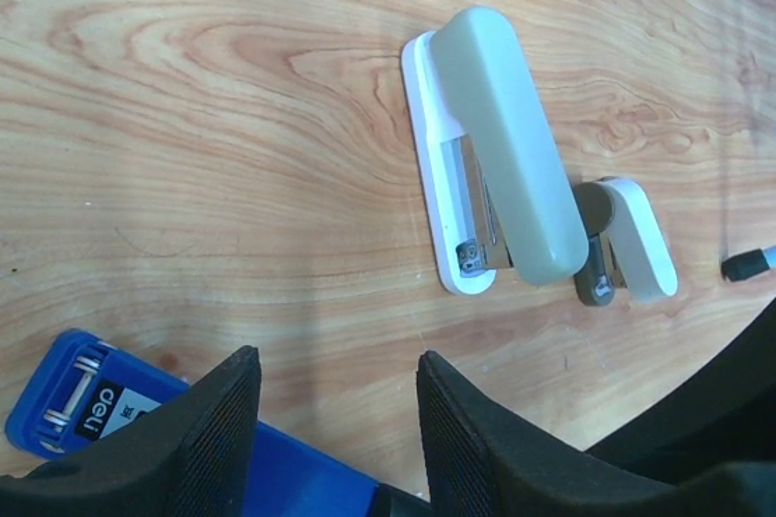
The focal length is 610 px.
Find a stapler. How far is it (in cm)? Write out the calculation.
Location: (629, 260)
Endpoints: (617, 178), (626, 287)
Size in pixels = √((626 − 617)² + (287 − 178)²) = 109 px
Physical size ≈ 5.3 cm
Depth = focal length × physical size ÷ size in pixels = 610 × 5.3 ÷ 109 = 29.7 cm
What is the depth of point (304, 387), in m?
0.20
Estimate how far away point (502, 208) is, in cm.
21.6
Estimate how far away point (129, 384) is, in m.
0.15
